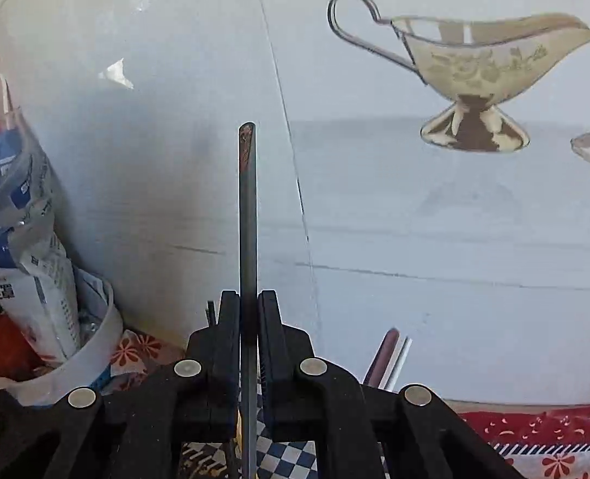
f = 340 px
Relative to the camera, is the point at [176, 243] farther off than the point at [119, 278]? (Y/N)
N
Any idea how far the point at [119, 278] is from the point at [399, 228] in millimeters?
approximately 310 millimetres
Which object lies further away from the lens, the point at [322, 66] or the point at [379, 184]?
the point at [379, 184]
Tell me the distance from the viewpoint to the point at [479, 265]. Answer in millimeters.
approximately 176 millimetres
